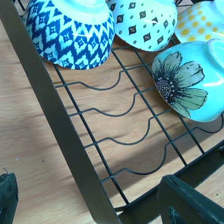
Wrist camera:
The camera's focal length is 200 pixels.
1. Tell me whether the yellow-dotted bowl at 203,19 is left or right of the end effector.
right
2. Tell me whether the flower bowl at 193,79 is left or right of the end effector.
right
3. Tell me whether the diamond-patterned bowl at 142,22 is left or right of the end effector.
right
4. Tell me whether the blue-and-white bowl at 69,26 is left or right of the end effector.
left
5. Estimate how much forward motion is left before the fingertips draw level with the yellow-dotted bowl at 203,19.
roughly 27 centimetres
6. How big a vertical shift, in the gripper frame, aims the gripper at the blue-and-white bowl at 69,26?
up: 7 centimetres
